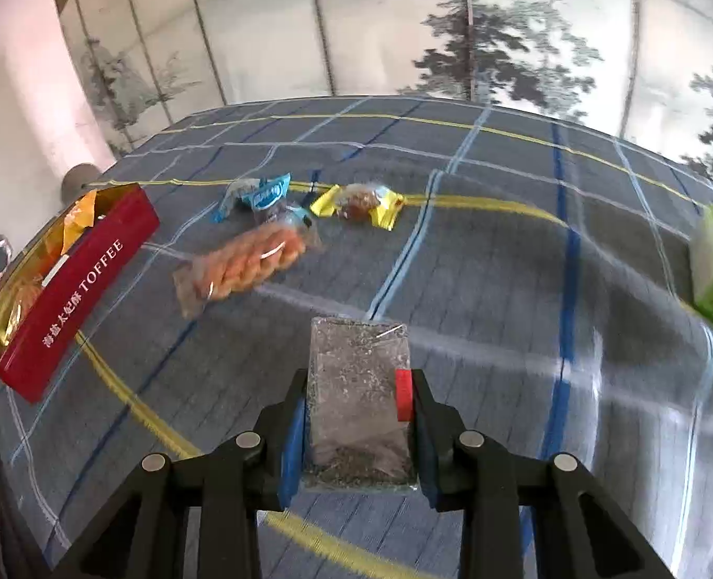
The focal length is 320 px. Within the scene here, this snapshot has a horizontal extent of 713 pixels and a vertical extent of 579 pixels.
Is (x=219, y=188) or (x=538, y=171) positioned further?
(x=219, y=188)

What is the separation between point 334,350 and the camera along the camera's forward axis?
108 millimetres

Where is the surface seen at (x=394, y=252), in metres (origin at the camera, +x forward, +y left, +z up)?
(0.209, -0.025, 0.024)

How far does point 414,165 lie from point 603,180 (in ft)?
0.689

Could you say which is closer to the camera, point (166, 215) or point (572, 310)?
point (572, 310)

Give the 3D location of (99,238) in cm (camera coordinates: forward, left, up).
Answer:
(22.0, 23.1, 4.7)

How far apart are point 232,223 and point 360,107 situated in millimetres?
321

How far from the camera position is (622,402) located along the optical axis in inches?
4.51

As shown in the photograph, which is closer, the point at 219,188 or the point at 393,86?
the point at 219,188

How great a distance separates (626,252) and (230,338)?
288 mm

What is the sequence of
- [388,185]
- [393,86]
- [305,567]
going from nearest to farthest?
1. [305,567]
2. [388,185]
3. [393,86]

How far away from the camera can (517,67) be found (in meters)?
0.655

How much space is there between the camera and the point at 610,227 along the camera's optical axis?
202mm

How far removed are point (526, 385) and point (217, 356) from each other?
0.166 metres

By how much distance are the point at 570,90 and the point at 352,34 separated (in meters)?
0.685

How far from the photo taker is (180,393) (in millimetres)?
156

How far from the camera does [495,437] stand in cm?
12.1

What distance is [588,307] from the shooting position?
150 mm

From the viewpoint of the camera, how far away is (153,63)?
105.3 cm

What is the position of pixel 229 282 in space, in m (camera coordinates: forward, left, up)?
(0.191, 0.079, 0.004)

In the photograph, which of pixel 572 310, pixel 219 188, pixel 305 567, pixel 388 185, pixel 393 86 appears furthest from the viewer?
pixel 393 86

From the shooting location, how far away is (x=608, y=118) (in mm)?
635

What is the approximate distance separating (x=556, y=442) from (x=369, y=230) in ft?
0.589
